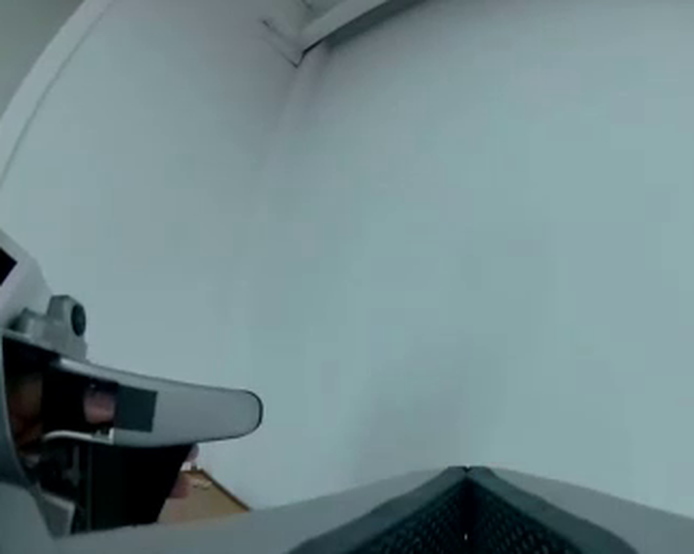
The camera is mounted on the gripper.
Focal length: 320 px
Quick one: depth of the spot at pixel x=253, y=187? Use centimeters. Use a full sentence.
Seen from the camera, the spot at pixel x=253, y=187 lies at a depth of 155.0 cm.
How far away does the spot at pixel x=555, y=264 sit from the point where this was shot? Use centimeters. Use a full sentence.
Measured from the camera, the spot at pixel x=555, y=264 is 56.3 cm away.
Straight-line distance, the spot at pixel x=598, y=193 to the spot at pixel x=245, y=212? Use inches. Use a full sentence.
A straight line from the spot at pixel x=598, y=193 to the spot at pixel x=245, y=212 would be 54.2 in long.
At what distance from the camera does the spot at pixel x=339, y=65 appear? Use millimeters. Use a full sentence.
The camera sees the spot at pixel x=339, y=65 at a depth of 1538 mm.
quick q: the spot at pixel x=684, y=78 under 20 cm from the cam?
No.
